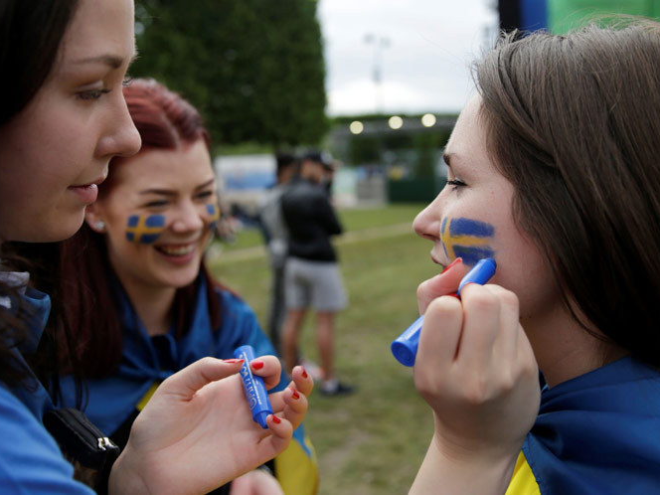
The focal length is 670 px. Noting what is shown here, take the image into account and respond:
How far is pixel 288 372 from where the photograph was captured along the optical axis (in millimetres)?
6067

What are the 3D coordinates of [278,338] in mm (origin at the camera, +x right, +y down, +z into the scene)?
(-511, 903, 6632)

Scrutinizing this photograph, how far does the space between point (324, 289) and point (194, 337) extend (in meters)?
3.90

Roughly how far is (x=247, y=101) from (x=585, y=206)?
2410 centimetres

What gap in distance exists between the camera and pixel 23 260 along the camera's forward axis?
1.35 m

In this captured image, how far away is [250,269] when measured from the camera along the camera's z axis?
40.0 ft

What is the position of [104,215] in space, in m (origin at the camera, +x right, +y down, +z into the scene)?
(-0.75, -0.11, 2.19)

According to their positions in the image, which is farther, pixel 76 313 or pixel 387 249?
pixel 387 249

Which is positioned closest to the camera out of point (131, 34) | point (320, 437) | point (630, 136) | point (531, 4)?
point (131, 34)

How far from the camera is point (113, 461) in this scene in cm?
125

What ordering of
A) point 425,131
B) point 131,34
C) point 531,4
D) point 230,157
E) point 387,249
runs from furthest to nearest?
point 425,131 → point 230,157 → point 387,249 → point 531,4 → point 131,34

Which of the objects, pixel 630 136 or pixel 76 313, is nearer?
pixel 630 136

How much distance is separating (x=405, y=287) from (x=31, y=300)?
30.7 ft

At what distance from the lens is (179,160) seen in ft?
7.20

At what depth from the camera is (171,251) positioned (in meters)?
2.22

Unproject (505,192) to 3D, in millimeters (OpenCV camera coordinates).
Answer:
(329, -104, 1277)

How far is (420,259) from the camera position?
1291cm

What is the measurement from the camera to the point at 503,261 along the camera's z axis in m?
1.28

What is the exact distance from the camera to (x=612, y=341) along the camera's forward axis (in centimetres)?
131

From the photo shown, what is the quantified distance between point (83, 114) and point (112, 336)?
1153 mm

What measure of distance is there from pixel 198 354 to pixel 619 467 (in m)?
1.37

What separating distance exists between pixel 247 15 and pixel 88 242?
22.4 m

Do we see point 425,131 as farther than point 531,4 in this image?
Yes
